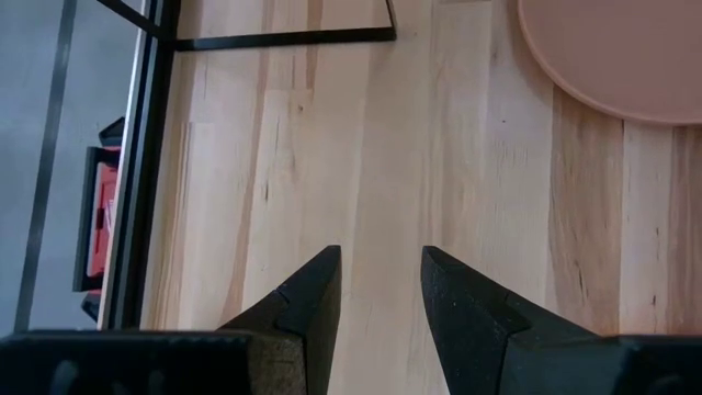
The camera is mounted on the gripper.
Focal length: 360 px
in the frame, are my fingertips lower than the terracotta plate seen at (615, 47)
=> Yes.
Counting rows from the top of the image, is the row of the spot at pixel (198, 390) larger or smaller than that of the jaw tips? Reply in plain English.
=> The row number is larger for the spot at pixel (198, 390).
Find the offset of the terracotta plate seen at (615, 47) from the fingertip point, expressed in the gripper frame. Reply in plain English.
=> 17.0 centimeters right, 7.2 centimeters up and 16.7 centimeters forward, relative to the hand.
